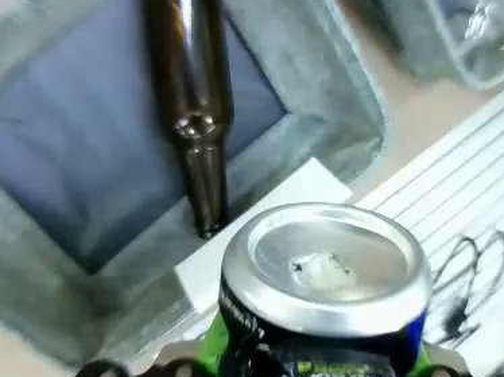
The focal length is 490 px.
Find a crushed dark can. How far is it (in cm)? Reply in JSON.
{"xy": [326, 283], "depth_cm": 11.9}
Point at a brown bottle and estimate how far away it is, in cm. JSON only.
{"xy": [182, 7], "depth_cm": 28.9}
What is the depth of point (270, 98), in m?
0.374
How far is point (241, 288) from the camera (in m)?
0.116
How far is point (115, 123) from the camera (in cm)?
34.6
